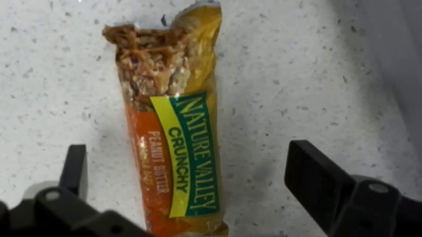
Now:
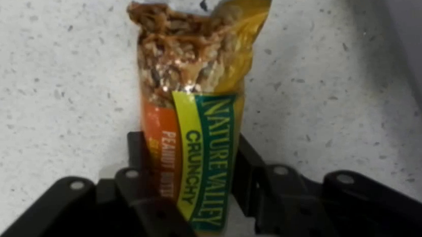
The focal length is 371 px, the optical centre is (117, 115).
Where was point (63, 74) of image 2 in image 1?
[91, 98]
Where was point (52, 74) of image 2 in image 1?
[81, 98]
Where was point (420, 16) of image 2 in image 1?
[412, 57]
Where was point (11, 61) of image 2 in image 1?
[44, 86]
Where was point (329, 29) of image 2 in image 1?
[332, 64]
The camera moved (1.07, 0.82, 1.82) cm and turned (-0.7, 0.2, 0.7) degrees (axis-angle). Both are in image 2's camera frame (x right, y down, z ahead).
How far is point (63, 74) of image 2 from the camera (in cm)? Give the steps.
Same point in image 1: (91, 98)
Lens distortion: small
Corrected for the turn = (91, 98) rotated by (0.7, -0.2, -0.7) degrees = (89, 94)
Disparity in x = 89 - 63 = 26 px
Pixels from centre = 89 - 117 = -28 px
Depth = (focal length × move right - pixels from centre × move ahead) / disparity = (371 × 1.07 - (-28) × 1.82) / 26 = (396.97 - (-50.96)) / 26 = 447.93 / 26 = 17.2 cm
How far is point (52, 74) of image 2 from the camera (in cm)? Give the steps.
Same point in image 1: (81, 98)
Lens distortion: small
Corrected for the turn = (81, 98) rotated by (0.7, -0.2, -0.7) degrees = (79, 94)
Disparity in x = 79 - 52 = 27 px
Pixels from centre = 79 - 117 = -38 px
Depth = (focal length × move right - pixels from centre × move ahead) / disparity = (371 × 1.07 - (-38) × 1.82) / 27 = (396.97 - (-69.16)) / 27 = 466.13 / 27 = 17.3 cm
